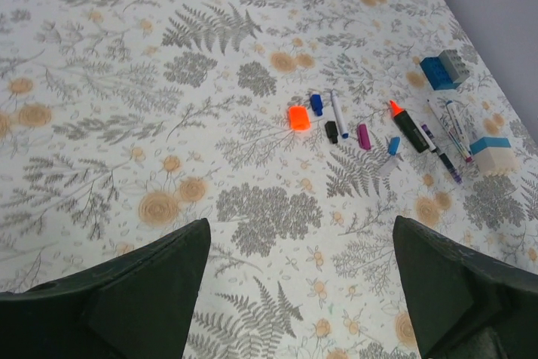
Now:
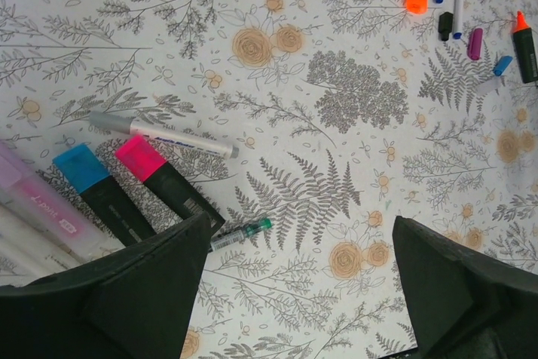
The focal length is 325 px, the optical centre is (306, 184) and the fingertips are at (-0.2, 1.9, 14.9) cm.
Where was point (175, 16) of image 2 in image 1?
[78, 205]
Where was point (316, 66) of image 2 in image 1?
[223, 205]
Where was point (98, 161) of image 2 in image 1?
out of view
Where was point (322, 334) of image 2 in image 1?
out of view
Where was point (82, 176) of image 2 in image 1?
out of view
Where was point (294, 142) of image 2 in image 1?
[219, 282]
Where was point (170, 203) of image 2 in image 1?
out of view
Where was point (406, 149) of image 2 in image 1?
[332, 249]
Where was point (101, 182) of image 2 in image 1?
out of view
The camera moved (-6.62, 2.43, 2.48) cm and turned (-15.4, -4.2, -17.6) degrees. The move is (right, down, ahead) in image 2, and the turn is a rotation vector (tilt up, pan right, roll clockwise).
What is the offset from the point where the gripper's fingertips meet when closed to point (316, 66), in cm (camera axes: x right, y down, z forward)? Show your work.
Match in image 1: (223, 205)
Lens distortion: small
Without the rotation = (223, 205) rotated by (15.4, 4.2, 17.6) degrees = (257, 95)
Parallax in x = 257 - 316 = -59 px
Pixels from centre = 257 - 306 = -49 px
Depth = (focal length × move right - pixels from centre × move ahead) / parallax = (325 × (-6.62) - (-49) × 2.48) / (-59) = (-2151.5 - (-121.52)) / (-59) = -2029.98 / (-59) = 34.4 cm
Right of the camera = (x - centre x) × depth / focal length = (316 - 306) × 34.4 / 325 = 1.1 cm
Down from the camera = (y - centre y) × depth / focal length = (66 - 184) × 34.4 / 325 = -12.5 cm
From the fingertips = (right, down, depth) - fingertips = (1.1, -12.5, 34.4) - (-0.2, 1.9, 14.9) = (1.3, -14.4, 19.5) cm
Between the fingers? no
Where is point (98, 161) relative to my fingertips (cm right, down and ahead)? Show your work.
Match in image 1: out of view, so can't triangulate
Depth ≈ 25.9 cm
Right of the camera = (x - centre x) × depth / focal length = (98 - 306) × 25.9 / 325 = -16.6 cm
Down from the camera = (y - centre y) × depth / focal length = (161 - 184) × 25.9 / 325 = -1.8 cm
From the fingertips = (right, down, depth) - fingertips = (-16.6, -1.8, 25.9) - (-0.2, 1.9, 14.9) = (-16.4, -3.7, 11.0) cm
Between the fingers? no
